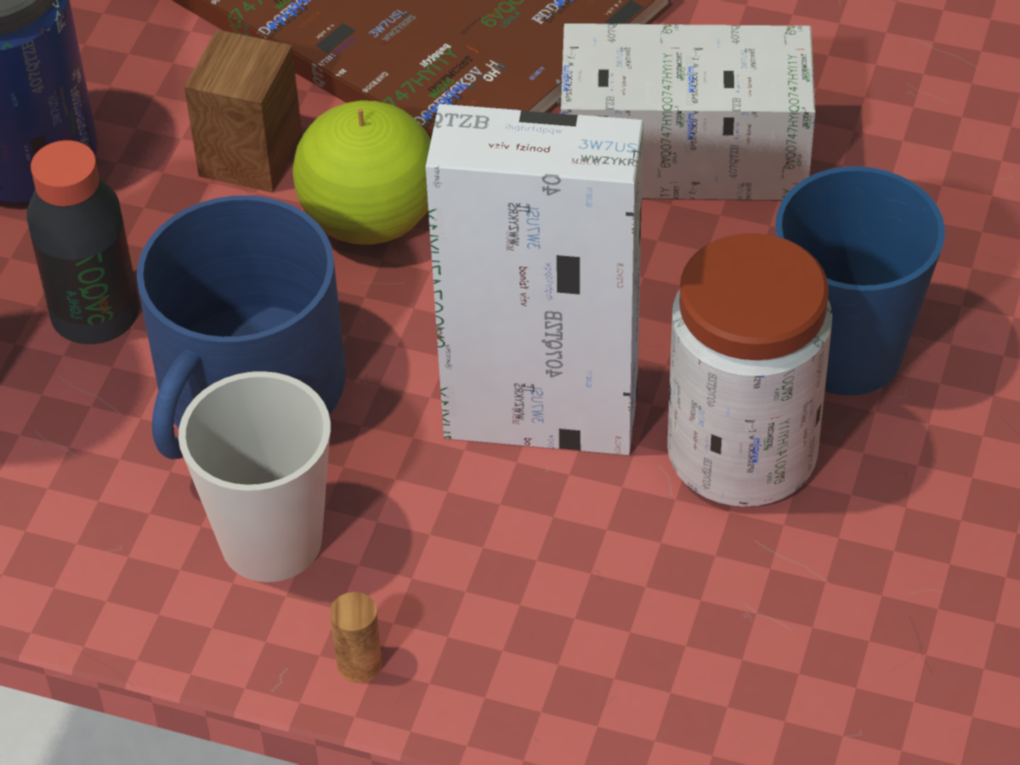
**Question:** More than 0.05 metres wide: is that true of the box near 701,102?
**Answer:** Yes

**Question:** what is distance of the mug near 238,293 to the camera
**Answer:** 1.32 metres

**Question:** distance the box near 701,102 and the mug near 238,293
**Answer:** 0.25 metres

